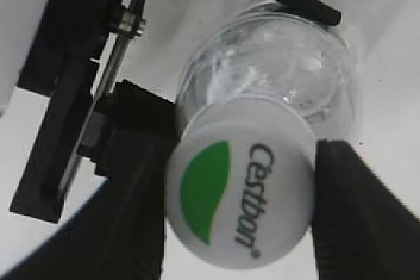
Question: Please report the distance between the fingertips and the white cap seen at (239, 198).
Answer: About 0.008 metres.

